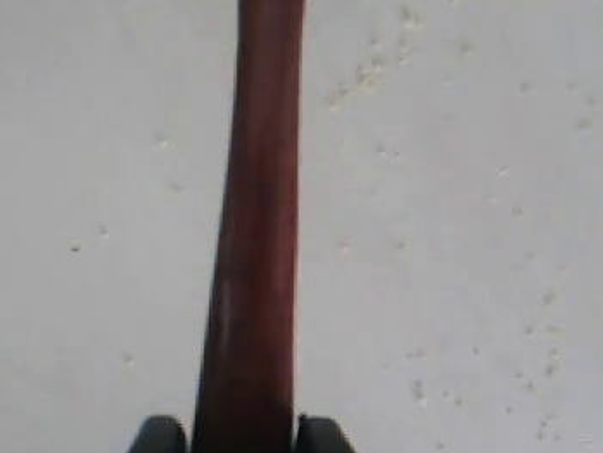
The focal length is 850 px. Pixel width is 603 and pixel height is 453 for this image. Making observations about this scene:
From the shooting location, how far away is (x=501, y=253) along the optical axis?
0.243m

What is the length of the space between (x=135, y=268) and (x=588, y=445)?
0.156 metres

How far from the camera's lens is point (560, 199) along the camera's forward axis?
240 millimetres

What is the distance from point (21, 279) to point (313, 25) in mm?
98

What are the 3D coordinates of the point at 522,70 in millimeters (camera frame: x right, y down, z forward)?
(56, -40, 223)

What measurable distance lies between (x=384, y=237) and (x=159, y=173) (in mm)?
64

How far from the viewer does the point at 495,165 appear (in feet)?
0.762

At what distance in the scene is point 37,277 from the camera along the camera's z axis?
0.717ft

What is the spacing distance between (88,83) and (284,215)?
0.106 metres

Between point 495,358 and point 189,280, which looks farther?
point 495,358

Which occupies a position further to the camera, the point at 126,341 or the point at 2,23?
the point at 126,341

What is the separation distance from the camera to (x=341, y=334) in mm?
243

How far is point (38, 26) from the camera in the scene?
195 millimetres

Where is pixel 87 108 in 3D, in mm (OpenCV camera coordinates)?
(-52, -29, 204)

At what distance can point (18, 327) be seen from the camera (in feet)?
0.732

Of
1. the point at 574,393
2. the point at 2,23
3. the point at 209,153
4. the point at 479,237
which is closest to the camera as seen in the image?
the point at 2,23

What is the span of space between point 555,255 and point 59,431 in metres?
0.149

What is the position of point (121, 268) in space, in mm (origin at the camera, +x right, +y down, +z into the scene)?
(-48, 11, 222)

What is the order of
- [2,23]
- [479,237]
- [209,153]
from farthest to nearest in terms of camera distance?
[479,237], [209,153], [2,23]

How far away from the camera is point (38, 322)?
0.733 feet

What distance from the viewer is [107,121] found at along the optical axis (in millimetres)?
206

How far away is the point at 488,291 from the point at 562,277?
2.2 centimetres
